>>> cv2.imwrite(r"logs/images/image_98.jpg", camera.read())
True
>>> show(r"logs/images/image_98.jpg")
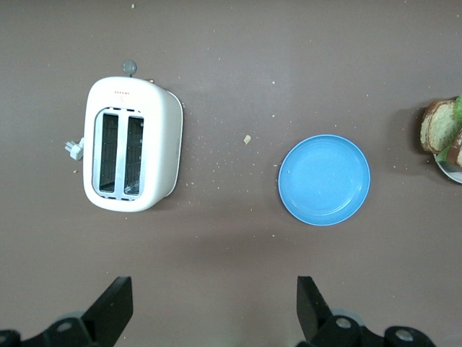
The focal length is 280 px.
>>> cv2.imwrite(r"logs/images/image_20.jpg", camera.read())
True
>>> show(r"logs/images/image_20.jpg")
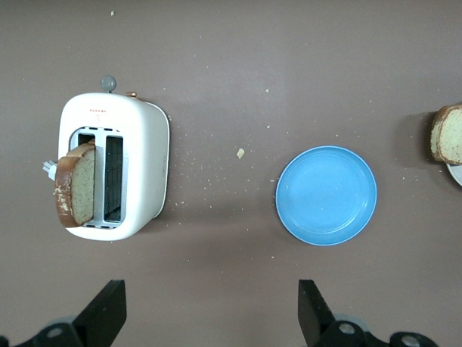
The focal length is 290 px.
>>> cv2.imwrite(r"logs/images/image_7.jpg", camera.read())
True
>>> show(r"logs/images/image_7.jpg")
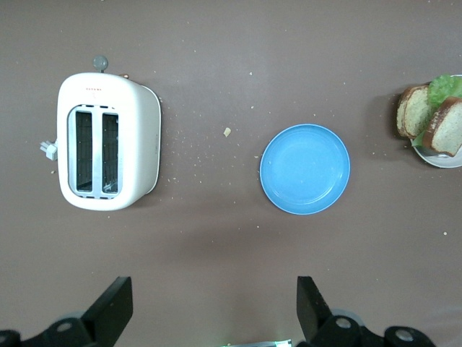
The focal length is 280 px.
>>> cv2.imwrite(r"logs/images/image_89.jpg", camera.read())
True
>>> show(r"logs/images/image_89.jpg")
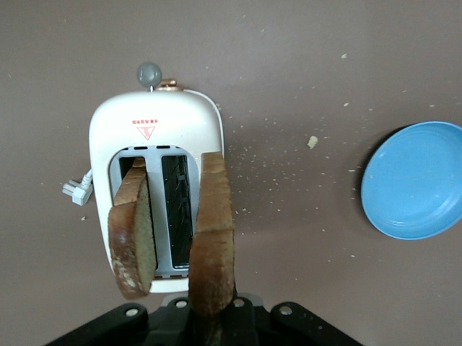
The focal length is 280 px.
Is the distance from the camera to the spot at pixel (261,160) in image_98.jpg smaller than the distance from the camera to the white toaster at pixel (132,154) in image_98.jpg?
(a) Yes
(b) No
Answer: (b) No
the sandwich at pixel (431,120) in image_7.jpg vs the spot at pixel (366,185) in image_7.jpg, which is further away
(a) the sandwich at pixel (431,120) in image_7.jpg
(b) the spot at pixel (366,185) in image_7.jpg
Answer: (b) the spot at pixel (366,185) in image_7.jpg
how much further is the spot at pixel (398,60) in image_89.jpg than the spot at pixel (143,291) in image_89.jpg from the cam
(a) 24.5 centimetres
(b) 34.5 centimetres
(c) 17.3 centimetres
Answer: (c) 17.3 centimetres
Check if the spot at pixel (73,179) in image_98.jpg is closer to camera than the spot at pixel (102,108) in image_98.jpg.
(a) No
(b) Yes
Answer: (a) No
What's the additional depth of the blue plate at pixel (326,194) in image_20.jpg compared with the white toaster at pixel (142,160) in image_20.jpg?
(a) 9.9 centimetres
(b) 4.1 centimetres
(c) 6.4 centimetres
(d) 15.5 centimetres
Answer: (d) 15.5 centimetres
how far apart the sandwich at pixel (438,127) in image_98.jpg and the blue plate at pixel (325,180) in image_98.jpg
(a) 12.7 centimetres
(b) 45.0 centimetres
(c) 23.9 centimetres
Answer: (c) 23.9 centimetres
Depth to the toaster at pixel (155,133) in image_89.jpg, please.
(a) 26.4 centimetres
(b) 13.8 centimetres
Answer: (a) 26.4 centimetres
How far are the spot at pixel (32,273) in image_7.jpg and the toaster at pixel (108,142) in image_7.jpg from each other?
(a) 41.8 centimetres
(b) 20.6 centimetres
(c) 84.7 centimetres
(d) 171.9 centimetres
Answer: (a) 41.8 centimetres
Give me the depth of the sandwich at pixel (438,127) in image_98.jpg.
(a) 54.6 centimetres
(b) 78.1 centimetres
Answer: (a) 54.6 centimetres
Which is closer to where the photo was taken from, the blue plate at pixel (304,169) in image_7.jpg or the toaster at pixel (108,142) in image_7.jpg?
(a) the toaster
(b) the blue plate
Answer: (a) the toaster
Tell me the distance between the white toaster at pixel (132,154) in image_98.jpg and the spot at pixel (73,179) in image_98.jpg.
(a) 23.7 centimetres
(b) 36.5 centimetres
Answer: (a) 23.7 centimetres
